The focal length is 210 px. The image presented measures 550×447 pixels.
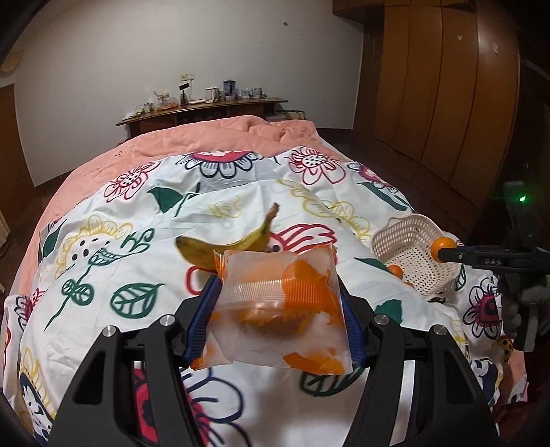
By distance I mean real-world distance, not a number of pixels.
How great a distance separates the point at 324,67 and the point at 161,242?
3345mm

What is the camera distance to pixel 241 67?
217.0cm

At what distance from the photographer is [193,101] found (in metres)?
2.24

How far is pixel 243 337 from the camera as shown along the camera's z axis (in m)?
0.09

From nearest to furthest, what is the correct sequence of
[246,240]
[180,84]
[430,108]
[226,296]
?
[226,296], [246,240], [430,108], [180,84]

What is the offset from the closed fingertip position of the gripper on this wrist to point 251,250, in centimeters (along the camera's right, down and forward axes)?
(-2.6, -0.4, 13.0)

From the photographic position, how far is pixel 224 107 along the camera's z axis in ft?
6.99

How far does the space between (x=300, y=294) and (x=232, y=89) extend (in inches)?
102.42

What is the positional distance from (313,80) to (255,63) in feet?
2.97

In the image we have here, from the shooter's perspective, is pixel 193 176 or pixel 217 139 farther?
pixel 217 139

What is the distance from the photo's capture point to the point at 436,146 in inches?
53.40

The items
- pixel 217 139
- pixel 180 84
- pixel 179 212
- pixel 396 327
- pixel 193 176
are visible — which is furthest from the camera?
pixel 180 84

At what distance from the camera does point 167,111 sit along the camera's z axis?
1898 mm

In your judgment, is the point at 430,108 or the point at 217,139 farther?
the point at 430,108

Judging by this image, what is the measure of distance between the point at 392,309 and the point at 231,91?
2.59 metres

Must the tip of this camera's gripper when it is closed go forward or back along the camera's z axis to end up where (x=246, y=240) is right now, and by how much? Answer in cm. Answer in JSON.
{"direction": "forward", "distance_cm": 13.0}

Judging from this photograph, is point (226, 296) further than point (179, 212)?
No

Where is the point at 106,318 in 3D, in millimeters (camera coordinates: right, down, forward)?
(-168, 94, 149)

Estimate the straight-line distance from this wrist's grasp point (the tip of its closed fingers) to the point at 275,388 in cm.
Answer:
9.8

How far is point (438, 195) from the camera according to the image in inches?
58.60

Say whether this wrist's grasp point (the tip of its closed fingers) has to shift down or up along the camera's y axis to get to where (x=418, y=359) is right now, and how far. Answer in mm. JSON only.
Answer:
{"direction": "down", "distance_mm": 20}

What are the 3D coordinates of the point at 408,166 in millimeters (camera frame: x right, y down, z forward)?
(1378, -597, 1765)

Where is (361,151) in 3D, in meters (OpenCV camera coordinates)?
(1.336, -1.109, 2.837)

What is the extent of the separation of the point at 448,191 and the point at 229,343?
6.715ft

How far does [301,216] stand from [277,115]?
261.0 centimetres

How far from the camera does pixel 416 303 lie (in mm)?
182

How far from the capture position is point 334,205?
1.622 ft
